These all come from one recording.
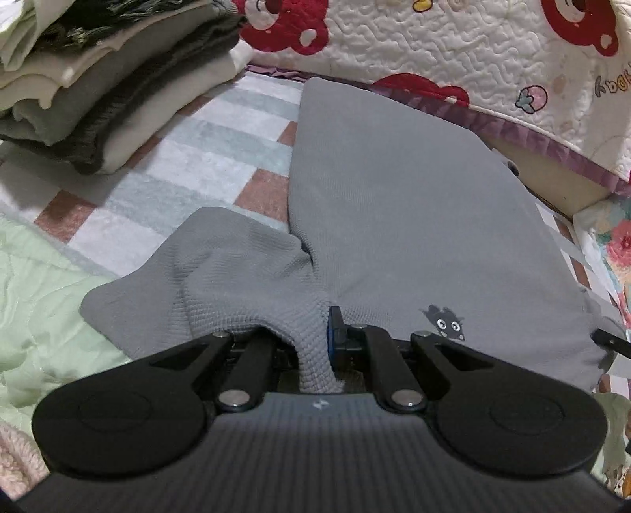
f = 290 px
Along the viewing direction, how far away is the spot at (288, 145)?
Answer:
14.8 in.
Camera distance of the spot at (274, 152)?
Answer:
14.1 in.
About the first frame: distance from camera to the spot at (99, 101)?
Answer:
8.0 in.
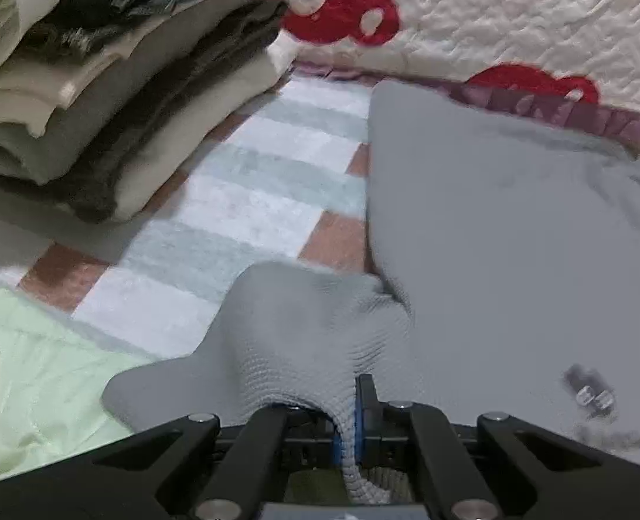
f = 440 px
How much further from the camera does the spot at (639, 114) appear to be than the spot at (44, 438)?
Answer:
11.3 in.
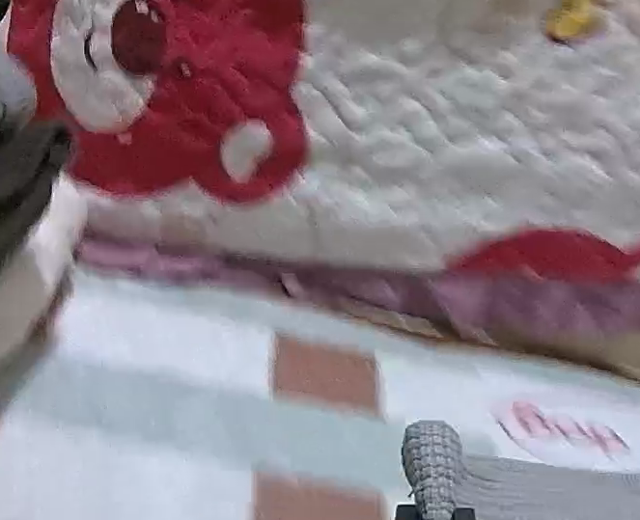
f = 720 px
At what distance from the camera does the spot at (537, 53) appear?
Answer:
16.7 in.
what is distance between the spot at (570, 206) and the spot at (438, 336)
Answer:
4.9 in.
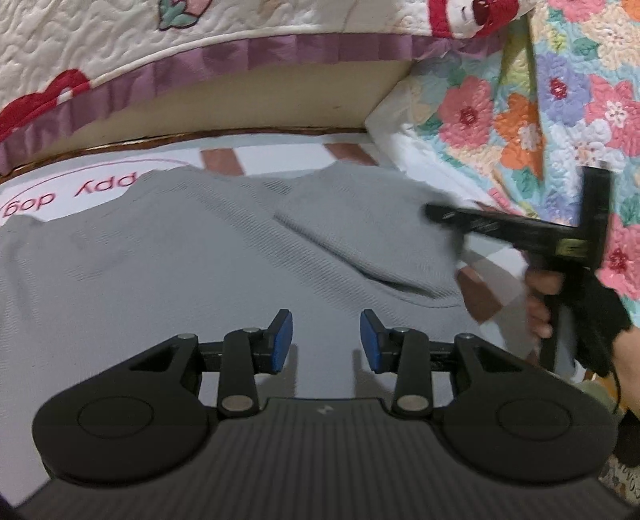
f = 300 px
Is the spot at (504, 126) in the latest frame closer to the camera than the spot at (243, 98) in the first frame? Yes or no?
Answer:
No.
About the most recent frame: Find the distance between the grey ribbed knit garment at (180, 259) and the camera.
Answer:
8.9 in.
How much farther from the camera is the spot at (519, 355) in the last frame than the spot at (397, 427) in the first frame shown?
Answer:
7.8 in.
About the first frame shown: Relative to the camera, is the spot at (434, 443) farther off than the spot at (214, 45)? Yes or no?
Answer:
No.
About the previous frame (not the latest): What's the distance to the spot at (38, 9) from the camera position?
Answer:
16.8 in.
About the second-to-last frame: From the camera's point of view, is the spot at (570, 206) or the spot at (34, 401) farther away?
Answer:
The spot at (570, 206).
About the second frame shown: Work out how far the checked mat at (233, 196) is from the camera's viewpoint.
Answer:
15.5 in.
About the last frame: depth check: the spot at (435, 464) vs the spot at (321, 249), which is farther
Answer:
The spot at (321, 249).
